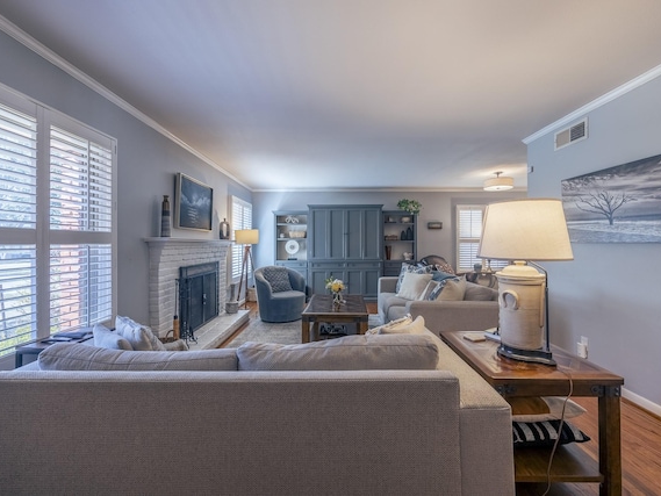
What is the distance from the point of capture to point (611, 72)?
2.10m

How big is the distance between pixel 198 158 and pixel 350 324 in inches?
120

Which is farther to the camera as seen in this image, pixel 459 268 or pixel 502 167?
pixel 459 268

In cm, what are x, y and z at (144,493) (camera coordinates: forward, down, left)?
(106, 85, 64)

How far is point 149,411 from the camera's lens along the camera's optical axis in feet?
3.50

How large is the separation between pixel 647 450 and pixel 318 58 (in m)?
3.17

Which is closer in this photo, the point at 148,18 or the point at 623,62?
the point at 148,18

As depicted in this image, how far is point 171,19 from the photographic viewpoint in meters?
1.63

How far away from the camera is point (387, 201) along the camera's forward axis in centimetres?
652

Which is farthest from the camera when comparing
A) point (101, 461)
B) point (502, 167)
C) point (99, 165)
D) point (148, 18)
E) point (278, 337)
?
point (502, 167)

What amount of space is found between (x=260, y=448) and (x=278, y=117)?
2666 millimetres

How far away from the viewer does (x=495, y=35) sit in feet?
5.60

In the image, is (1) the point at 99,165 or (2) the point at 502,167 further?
(2) the point at 502,167

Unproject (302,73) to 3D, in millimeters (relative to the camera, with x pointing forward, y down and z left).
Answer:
(2112, -1227, 192)

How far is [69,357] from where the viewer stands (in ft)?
4.05

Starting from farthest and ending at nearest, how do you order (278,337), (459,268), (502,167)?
(459,268), (502,167), (278,337)

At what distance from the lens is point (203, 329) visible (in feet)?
12.6

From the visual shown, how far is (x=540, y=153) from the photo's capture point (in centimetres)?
327

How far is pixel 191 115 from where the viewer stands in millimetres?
2884

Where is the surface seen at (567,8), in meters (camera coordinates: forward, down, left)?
(1.50, -1.23, -1.22)

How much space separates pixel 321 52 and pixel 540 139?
2.79 m

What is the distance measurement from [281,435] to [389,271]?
17.8 feet

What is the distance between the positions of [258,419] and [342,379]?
1.06 feet
